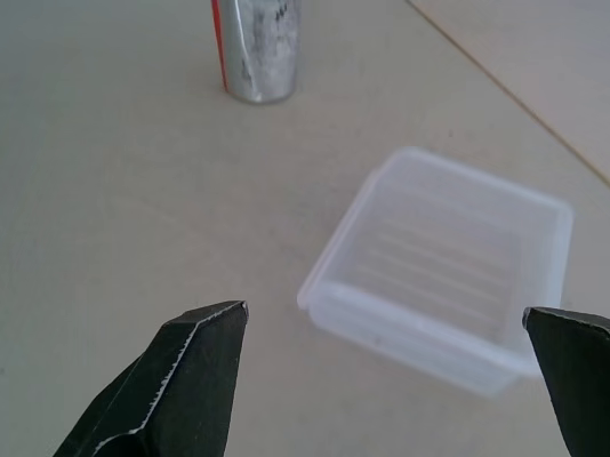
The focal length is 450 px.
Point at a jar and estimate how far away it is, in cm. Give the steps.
Position in the image: (255, 46)
Edge pixels: (218, 51), (297, 51)
Size in pixels = 297 − 218 = 79 px
Physical size ≈ 5.2 cm
Depth = focal length × physical size ÷ size in pixels = 450 × 5.2 ÷ 79 = 29.6 cm
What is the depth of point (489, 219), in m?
0.278
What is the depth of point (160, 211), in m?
0.253
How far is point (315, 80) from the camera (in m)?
0.349
